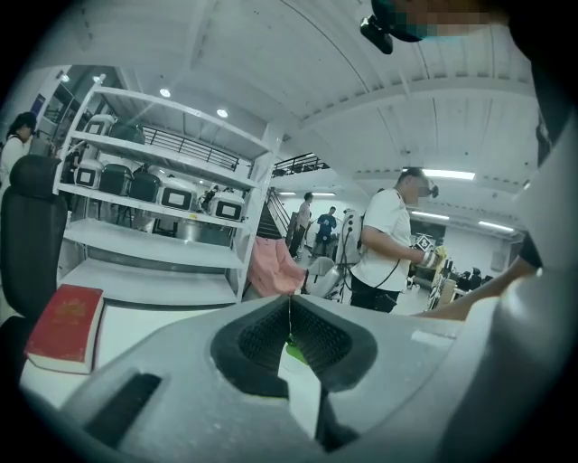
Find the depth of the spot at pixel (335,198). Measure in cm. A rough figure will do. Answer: 510 centimetres
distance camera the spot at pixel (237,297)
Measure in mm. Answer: 1405 millimetres
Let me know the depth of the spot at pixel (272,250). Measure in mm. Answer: 1983 millimetres
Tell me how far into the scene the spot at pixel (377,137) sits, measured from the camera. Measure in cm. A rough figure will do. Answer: 180 centimetres
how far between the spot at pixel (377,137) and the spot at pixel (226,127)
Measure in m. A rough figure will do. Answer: 2.30 metres
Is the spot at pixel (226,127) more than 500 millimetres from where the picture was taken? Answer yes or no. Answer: Yes
